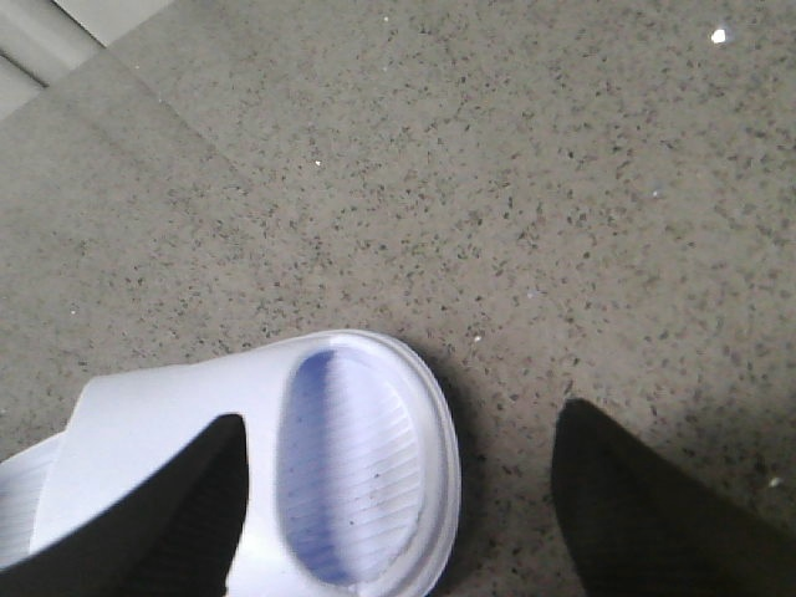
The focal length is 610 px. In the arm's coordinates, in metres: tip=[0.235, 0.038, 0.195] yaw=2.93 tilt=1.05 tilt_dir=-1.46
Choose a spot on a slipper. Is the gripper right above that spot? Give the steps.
Slipper: at (355, 475)
Where the gripper would land: (544, 530)
Error right in the image ≈ -0.052 m
Error up in the image ≈ 0.020 m
Image right, in the arm's axes = (cos(yaw), sin(yaw)) = (cos(2.93), sin(2.93)) = (-0.978, 0.210)
Image up, in the arm's axes = (-sin(yaw), cos(yaw)) = (-0.210, -0.978)
Move = error right × image right + error up × image up = -0.052 × (-0.978, 0.210) + 0.020 × (-0.210, -0.978) = (0.047, -0.030) m
Target = tip + move = (0.235, 0.038) + (0.047, -0.030) = (0.282, 0.008) m
Distance to move = √(0.047² + (-0.030)²) = 0.056 m
Lined up (within 0.02 m)? 0.056 ≥ 0.02, so no
